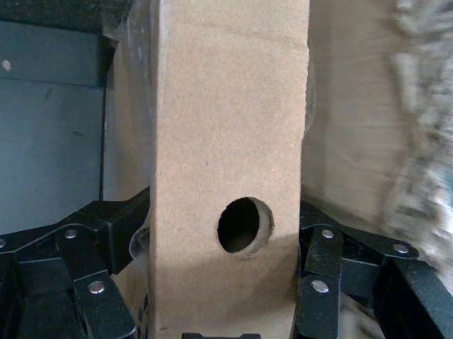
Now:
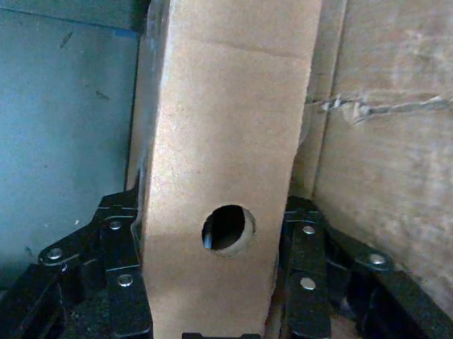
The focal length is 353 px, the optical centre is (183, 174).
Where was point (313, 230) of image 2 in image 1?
on the gripper
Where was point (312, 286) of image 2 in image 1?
on the gripper
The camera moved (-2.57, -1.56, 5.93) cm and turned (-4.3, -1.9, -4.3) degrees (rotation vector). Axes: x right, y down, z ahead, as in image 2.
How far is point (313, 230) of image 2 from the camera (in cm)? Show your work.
In image 1: it moves with the camera, so can't triangulate
Depth by eye ≈ 11.7 cm
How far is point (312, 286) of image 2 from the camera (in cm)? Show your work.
In image 1: it moves with the camera, so can't triangulate
Depth by eye ≈ 9.3 cm
